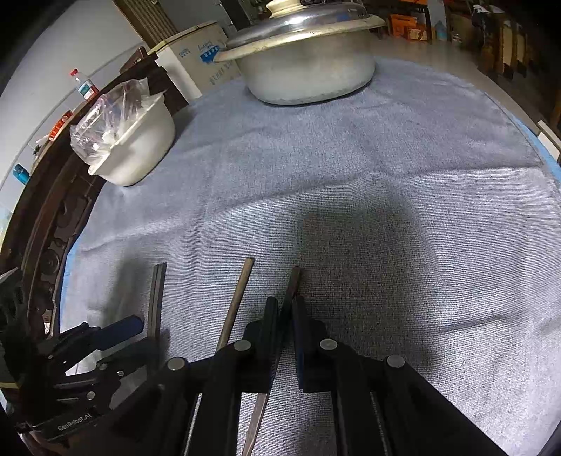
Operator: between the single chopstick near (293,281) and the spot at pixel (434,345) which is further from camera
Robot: single chopstick near (293,281)
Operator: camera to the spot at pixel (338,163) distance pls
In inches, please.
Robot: 6.4
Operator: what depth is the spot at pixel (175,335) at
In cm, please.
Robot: 14.4
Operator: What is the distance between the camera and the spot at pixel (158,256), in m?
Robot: 0.187
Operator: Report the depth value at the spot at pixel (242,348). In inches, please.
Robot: 3.1
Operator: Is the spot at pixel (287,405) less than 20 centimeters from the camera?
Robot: Yep.
